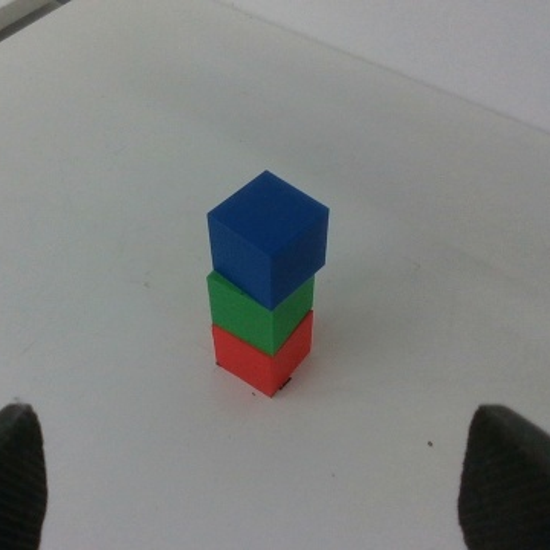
Q: Along the approach direction, how far must the gripper still advance to reach the blue cube @ <268, 222>?
A: 265 mm
Q: the depth at the small matte green cube @ <262, 326>?
A: 430 mm
Q: How far is the blue cube @ <268, 222> laterally from where the fingertips are?
A: right by 21 mm
